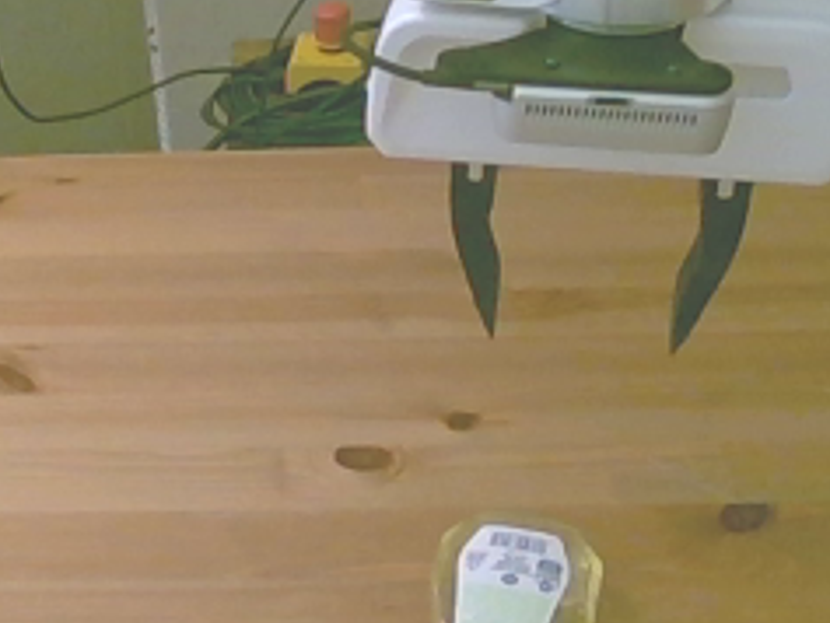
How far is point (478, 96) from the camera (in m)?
0.573
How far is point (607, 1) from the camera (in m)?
0.513
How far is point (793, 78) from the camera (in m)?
0.545
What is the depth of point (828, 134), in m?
0.553
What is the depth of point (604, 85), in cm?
56.1
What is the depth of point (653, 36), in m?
0.537
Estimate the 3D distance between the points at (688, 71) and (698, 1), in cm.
4.1
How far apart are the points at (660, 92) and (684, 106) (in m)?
0.012
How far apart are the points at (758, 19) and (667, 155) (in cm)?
6.8
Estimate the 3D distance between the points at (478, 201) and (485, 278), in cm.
4.1
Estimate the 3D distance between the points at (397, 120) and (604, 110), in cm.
8.5
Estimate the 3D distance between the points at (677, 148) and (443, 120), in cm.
9.7
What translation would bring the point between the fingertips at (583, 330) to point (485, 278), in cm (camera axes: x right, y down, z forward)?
-4.9, -2.5, -1.9
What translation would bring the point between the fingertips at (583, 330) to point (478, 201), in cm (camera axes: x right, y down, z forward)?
-5.5, -5.9, -4.2
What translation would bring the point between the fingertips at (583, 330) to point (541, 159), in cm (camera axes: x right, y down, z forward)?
-3.1, -7.6, -6.7
